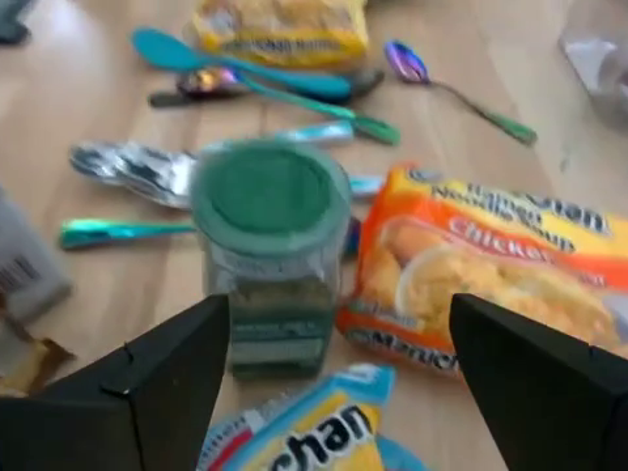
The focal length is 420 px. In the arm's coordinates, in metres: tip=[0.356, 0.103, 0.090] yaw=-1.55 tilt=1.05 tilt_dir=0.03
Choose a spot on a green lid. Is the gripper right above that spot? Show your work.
Green lid: at (270, 249)
Going straight down, the gripper lands at: (329, 385)
Gap right in the image: about -0.018 m
Gap up in the image: about 0.010 m
Image right, in the arm's axes = (cos(yaw), sin(yaw)) = (cos(-1.55), sin(-1.55)) = (0.021, -1.000)
Image up, in the arm's axes = (-sin(yaw), cos(yaw)) = (1.000, 0.021)
Move = gap right * image right + gap up * image up = -0.018 * (0.021, -1.000) + 0.010 * (1.000, 0.021) = (0.010, 0.018) m
Target = tip + move = (0.356, 0.103) + (0.010, 0.018) = (0.366, 0.121) m
Length of the move = sqrt(0.010^2 + 0.018^2) = 0.021 m
Lined up (within 0.02 m)? 0.021 >= 0.02, so no
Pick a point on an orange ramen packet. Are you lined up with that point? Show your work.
Orange ramen packet: at (518, 275)
Going straight down, the gripper lands at: (329, 385)
Gap right in the image: about 0.076 m
Gap up in the image: about 0.039 m
Image right, in the arm's axes = (cos(yaw), sin(yaw)) = (cos(-1.55), sin(-1.55)) = (0.021, -1.000)
Image up, in the arm's axes = (-sin(yaw), cos(yaw)) = (1.000, 0.021)
Move = gap right * image right + gap up * image up = 0.076 * (0.021, -1.000) + 0.039 * (1.000, 0.021) = (0.041, -0.075) m
Target = tip + move = (0.356, 0.103) + (0.041, -0.075) = (0.397, 0.028) m
Length of the move = sqrt(0.041^2 + (-0.075)^2) = 0.085 m
Lined up (within 0.02 m)? 0.085 >= 0.02, so no
